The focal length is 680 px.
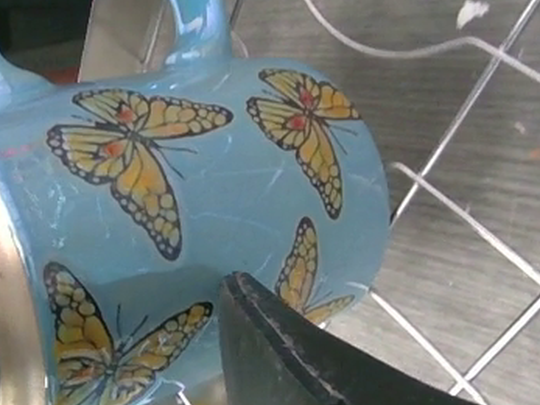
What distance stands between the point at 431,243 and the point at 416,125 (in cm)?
4.1

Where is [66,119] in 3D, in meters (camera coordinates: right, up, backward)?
(-0.043, 0.018, -0.138)

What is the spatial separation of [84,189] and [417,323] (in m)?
0.165

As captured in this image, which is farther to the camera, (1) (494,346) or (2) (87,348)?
(1) (494,346)

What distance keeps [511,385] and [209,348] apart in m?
0.129

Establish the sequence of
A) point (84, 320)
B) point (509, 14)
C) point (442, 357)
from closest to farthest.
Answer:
point (84, 320), point (509, 14), point (442, 357)

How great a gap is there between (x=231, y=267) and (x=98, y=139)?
0.040 meters

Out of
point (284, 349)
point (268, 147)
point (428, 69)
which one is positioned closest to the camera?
point (284, 349)

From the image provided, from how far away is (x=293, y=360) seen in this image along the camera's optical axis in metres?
0.096

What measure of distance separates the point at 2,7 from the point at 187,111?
173 mm

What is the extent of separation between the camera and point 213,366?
15.7 cm

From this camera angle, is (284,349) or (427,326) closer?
(284,349)

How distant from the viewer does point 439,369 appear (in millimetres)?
259

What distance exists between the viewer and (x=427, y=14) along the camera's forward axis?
0.231 meters

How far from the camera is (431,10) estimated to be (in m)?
0.229

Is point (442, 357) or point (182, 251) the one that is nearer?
point (182, 251)

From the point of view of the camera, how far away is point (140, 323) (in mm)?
134

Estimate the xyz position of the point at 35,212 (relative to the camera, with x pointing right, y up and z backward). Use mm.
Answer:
(-44, -2, -122)

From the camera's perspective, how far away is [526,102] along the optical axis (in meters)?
0.216

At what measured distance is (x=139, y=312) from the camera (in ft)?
0.436

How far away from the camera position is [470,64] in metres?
0.224

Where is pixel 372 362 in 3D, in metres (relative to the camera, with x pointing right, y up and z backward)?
(0.013, -0.022, -0.098)
